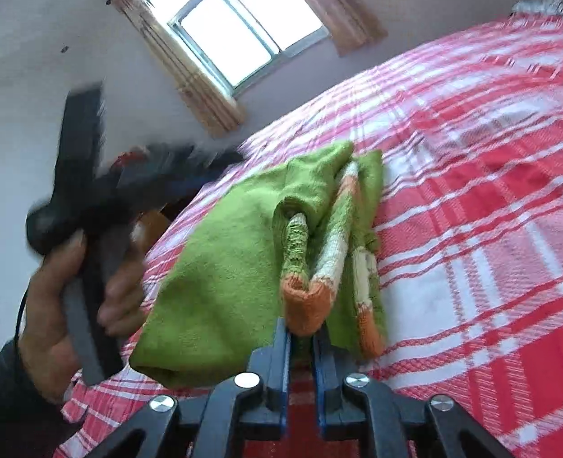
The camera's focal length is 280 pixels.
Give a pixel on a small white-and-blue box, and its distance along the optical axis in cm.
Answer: I can't tell, because I don't see any small white-and-blue box.
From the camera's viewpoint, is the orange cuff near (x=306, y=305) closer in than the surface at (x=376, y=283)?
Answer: yep
